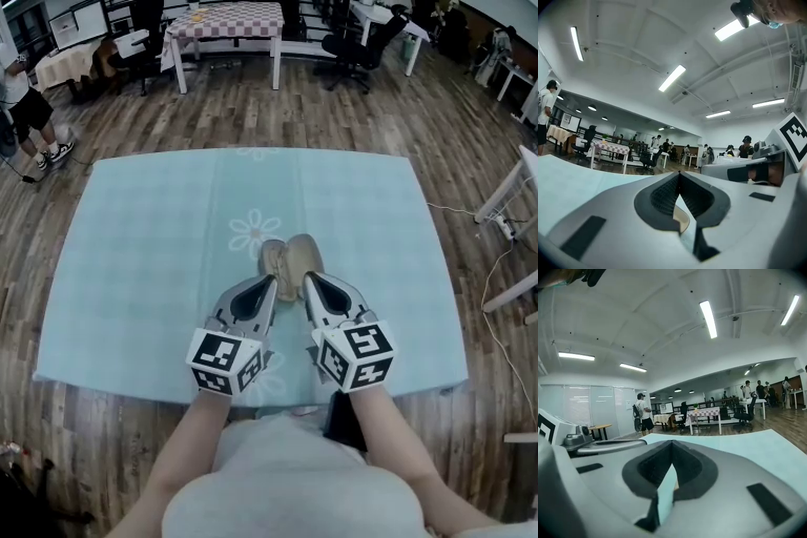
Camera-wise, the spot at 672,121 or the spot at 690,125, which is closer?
The spot at 672,121 is closer to the camera.
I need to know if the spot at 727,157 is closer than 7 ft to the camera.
yep
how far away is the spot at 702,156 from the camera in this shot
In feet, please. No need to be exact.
It's roughly 15 ft from the lens.
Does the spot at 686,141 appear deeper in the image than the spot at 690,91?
yep
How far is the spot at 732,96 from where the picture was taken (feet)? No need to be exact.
That's 8 ft.
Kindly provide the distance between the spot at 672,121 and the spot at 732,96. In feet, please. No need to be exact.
Approximately 9 ft.
